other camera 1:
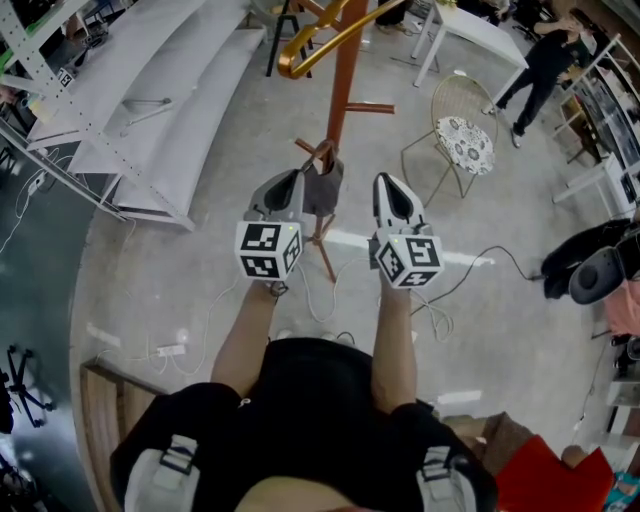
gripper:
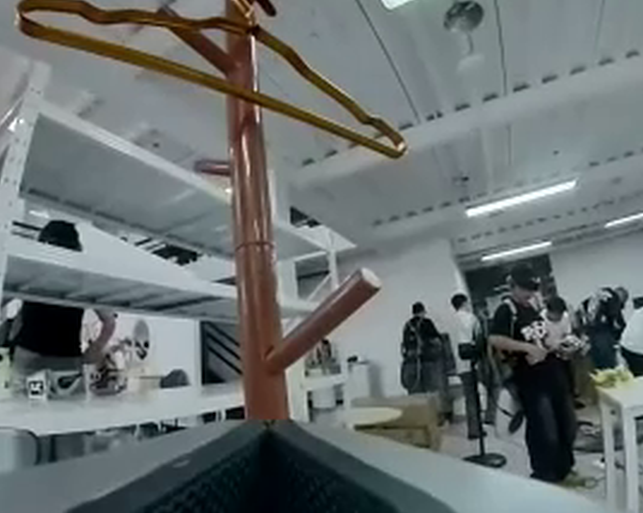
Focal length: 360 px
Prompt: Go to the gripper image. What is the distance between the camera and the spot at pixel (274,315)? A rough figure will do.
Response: The spot at pixel (274,315) sits about 0.3 m away.

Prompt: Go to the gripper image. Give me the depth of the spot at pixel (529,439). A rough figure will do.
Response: Somewhere near 2.2 m.

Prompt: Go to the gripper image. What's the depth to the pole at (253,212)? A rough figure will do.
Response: Approximately 0.3 m.

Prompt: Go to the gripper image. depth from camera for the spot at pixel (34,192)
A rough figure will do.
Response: 1.2 m, roughly.

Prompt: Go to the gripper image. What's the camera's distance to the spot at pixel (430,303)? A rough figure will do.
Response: Somewhere near 5.7 m.

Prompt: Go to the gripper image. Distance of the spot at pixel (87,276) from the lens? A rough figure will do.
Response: Close to 1.0 m.

